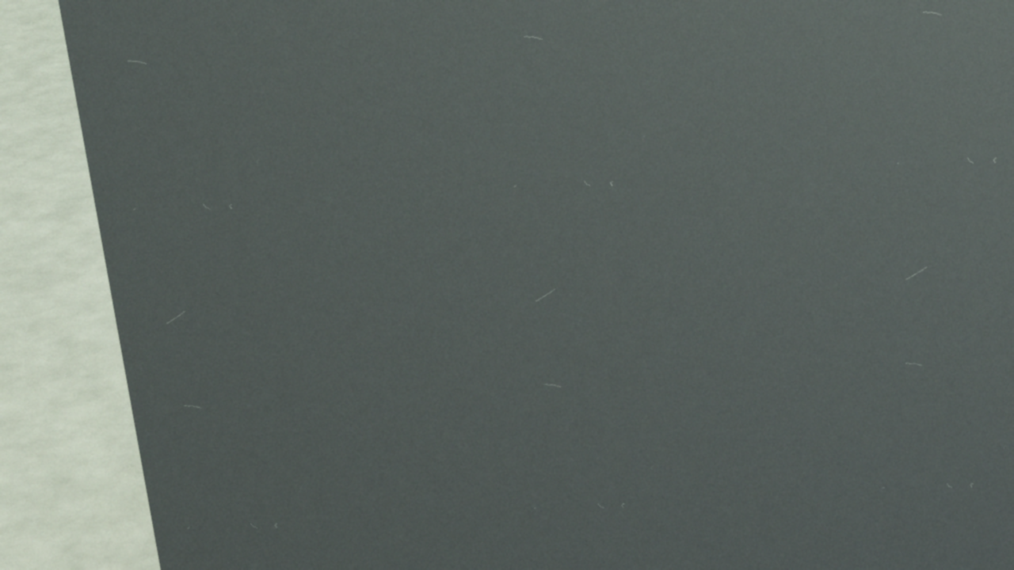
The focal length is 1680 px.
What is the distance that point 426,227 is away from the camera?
348mm

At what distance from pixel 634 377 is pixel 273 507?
86 mm

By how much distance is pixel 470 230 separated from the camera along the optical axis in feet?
1.14

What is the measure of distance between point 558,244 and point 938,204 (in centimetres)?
7.9

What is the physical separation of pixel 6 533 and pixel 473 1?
2192mm

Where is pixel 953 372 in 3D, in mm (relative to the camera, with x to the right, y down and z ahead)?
(97, 19, 364)

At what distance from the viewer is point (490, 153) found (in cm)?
34.1

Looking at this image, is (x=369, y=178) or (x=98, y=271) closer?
(x=369, y=178)

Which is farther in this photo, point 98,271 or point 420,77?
point 98,271

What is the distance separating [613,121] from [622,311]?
0.04 metres

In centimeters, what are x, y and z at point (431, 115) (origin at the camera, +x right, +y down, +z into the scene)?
(-1.5, -3.4, 33.7)

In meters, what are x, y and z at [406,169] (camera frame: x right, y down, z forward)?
(-0.020, -0.024, 0.342)

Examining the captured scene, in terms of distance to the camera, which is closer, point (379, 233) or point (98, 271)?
point (379, 233)

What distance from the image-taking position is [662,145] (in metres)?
0.34

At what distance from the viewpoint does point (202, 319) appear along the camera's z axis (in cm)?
35.6

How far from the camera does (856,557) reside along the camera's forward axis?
1.263 ft

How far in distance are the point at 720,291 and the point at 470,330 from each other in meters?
0.05

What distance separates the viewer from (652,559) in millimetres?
384

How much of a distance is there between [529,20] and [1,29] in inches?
181.30

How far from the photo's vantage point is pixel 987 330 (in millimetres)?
360

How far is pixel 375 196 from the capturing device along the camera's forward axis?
34.4 centimetres
